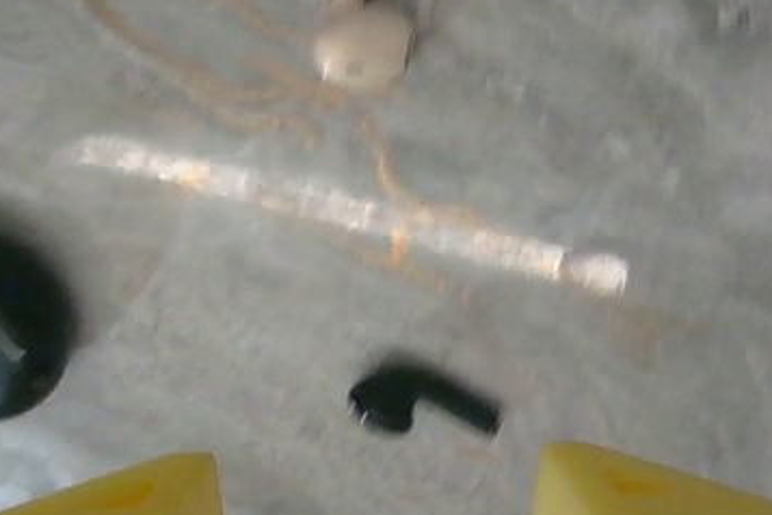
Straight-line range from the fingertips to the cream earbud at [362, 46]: 8.1 centimeters.
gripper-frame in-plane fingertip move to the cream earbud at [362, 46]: Left by 0.2 centimeters, then up by 2.7 centimeters.
